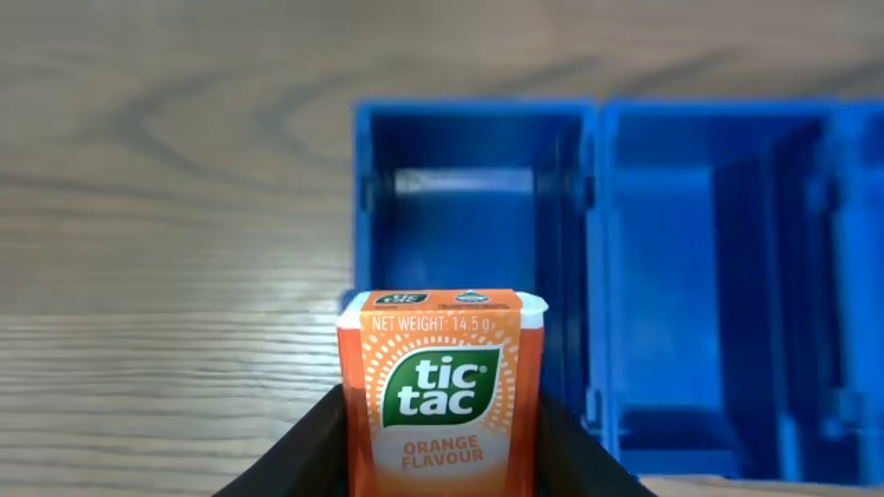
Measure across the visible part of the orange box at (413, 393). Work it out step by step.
Actual size ≈ 3.4 cm
Edges: (344, 393), (537, 393)
Size in the image = 537 - 344 = 193 px
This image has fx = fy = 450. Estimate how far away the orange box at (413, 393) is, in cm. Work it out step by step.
Distance = focal length * actual size / size in the image = 450 * 3.4 / 193 = 7.9 cm
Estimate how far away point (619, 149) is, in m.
0.222
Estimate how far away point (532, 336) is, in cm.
7.5
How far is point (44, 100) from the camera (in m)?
0.270
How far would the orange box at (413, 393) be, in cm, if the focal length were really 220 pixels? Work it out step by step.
Distance = focal length * actual size / size in the image = 220 * 3.4 / 193 = 3.9 cm
